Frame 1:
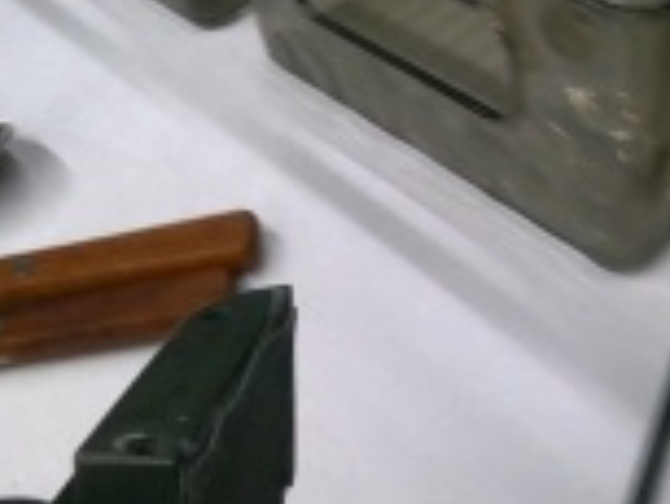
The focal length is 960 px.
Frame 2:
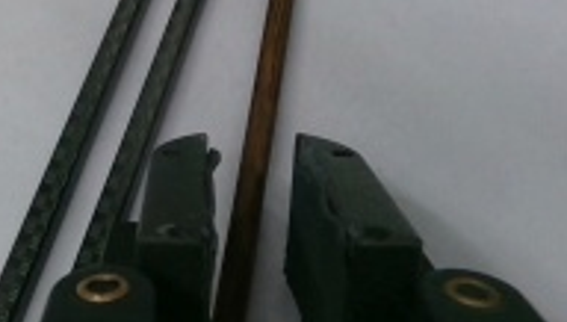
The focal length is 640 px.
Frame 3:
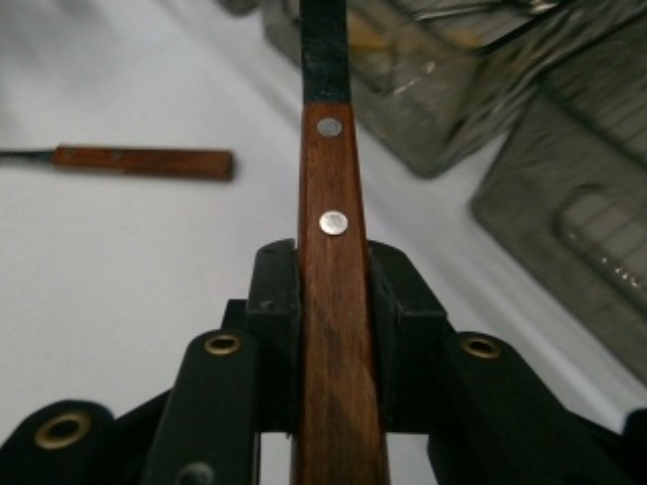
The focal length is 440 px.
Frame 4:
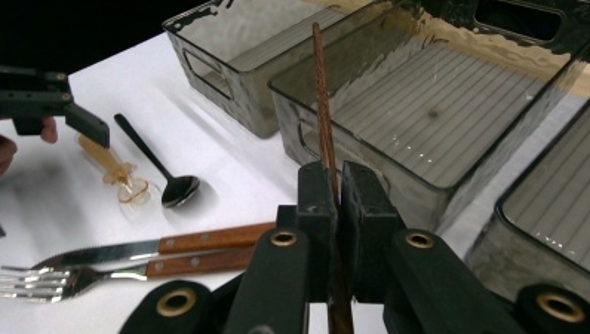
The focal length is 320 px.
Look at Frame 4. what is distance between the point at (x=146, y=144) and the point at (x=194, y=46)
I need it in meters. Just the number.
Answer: 0.113
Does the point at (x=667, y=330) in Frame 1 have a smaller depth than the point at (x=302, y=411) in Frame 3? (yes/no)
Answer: no
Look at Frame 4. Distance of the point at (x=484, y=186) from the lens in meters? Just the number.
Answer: 0.238
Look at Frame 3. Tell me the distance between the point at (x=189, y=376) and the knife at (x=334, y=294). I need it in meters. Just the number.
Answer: 0.033
